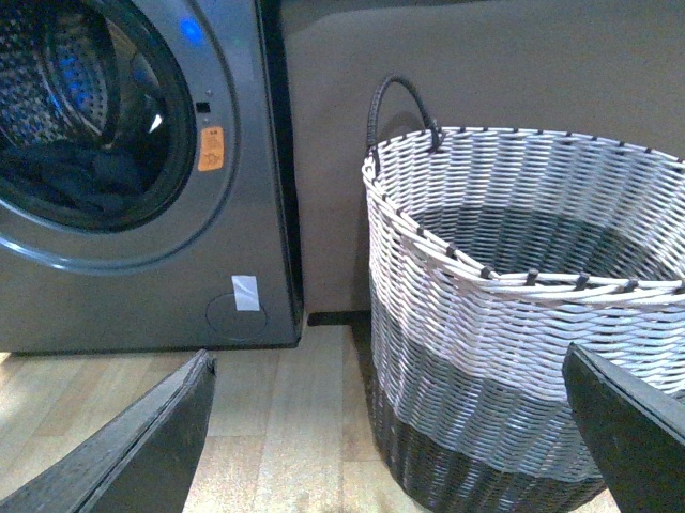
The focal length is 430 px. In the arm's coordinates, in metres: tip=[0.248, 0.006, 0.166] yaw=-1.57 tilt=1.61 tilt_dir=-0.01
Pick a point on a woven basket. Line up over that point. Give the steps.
Woven basket: at (514, 322)
Spot straight below the gripper: below the picture
Error right in the picture: about 0.123 m
Error up in the picture: about 0.193 m
Picture right, in the arm's axes = (cos(yaw), sin(yaw)) = (cos(-1.57), sin(-1.57)) = (0.001, -1.000)
Picture up, in the arm's axes = (-sin(yaw), cos(yaw)) = (1.000, 0.001)
Move = error right * picture right + error up * picture up = 0.123 * (0.001, -1.000) + 0.193 * (1.000, 0.001) = (0.193, -0.123) m
Goal = tip + move = (0.248, 0.006) + (0.193, -0.123) = (0.441, -0.117) m
Length of the move = sqrt(0.193^2 + (-0.123)^2) = 0.229 m
Lined up already (within 0.02 m)? 0.229 >= 0.02, so no
